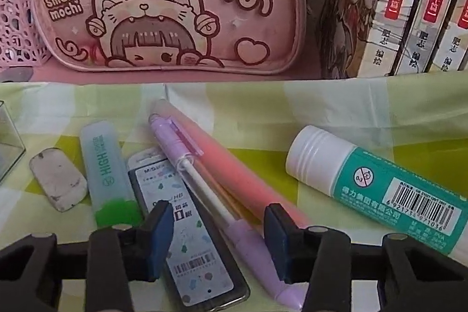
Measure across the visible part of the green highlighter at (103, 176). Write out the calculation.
Physical size ≈ 2.4 cm
Edge pixels: (87, 181), (127, 170)
Size in pixels = √((127 - 87)² + (181 - 170)²) = 41 px
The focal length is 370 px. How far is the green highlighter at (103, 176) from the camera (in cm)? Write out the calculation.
Depth = focal length × physical size / size in pixels = 370 × 2.4 / 41 = 21.7 cm
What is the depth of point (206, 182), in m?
0.189
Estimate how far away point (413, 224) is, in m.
0.147
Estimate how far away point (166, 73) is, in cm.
28.8
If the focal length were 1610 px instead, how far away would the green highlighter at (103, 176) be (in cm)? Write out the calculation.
Depth = focal length × physical size / size in pixels = 1610 × 2.4 / 41 = 94.2 cm
